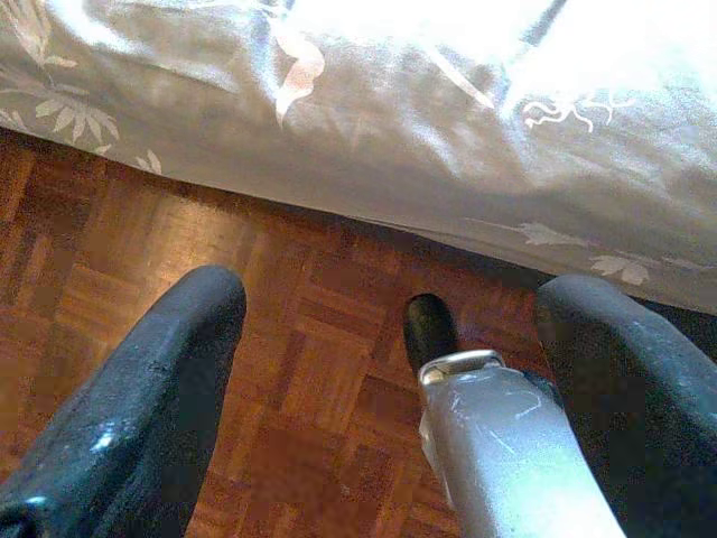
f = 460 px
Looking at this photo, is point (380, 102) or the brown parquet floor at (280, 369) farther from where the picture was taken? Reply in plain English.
The farther one is the brown parquet floor at (280, 369).

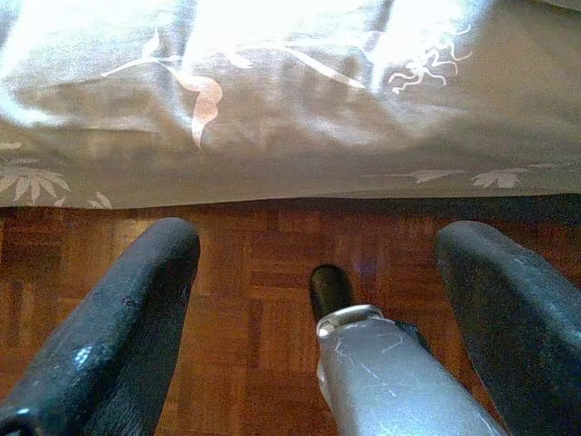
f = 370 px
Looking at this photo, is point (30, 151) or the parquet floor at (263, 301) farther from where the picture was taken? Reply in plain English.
The farther one is the parquet floor at (263, 301).

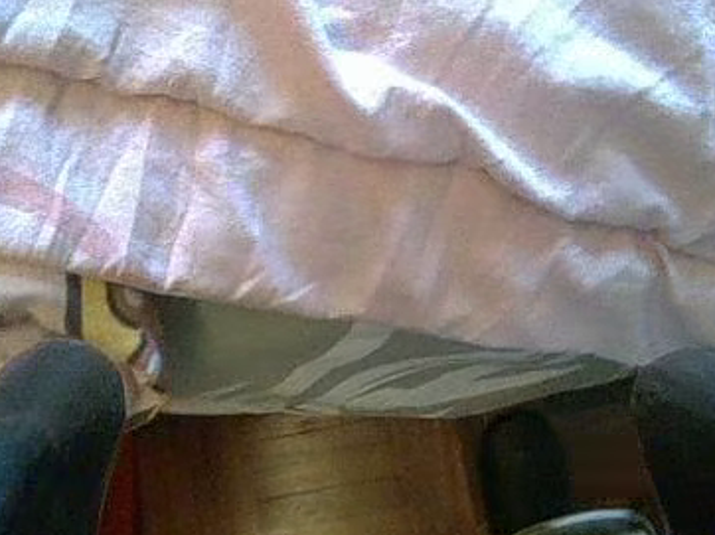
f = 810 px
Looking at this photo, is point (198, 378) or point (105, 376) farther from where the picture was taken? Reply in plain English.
The farther one is point (198, 378).

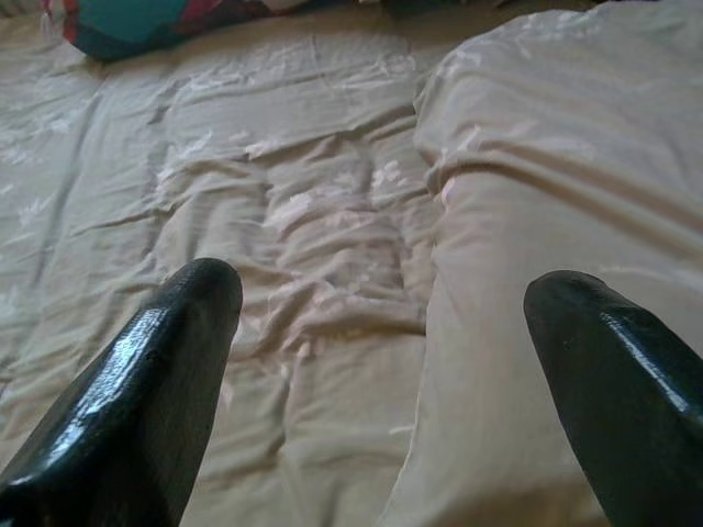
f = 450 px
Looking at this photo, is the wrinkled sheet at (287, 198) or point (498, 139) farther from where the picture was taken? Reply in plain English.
The farther one is the wrinkled sheet at (287, 198).

